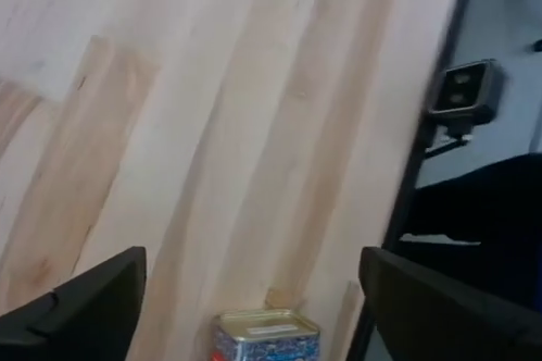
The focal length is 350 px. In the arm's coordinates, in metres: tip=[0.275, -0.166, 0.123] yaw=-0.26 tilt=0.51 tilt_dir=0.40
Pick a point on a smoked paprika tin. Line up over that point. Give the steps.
Smoked paprika tin: pixel (265, 359)
Going straight down, the gripper lands at: (158, 220)
Error right in the picture ~ 0.055 m
Error up in the picture ~ -0.084 m
Picture right, in the arm's axes = (cos(yaw), sin(yaw)) = (cos(-0.26), sin(-0.26)) = (0.966, -0.257)
Picture up, in the arm's axes = (-sin(yaw), cos(yaw)) = (0.257, 0.966)
Move = error right * picture right + error up * picture up = 0.055 * (0.966, -0.257) + (-0.084) * (0.257, 0.966) = (0.032, -0.095) m
New position = tip + move = (0.275, -0.166) + (0.032, -0.095) = (0.307, -0.261) m
Distance to move = sqrt(0.032**2 + (-0.095)**2) = 0.100 m
Lined up before moving (within 0.02 m)? 0.100 >= 0.02, so no
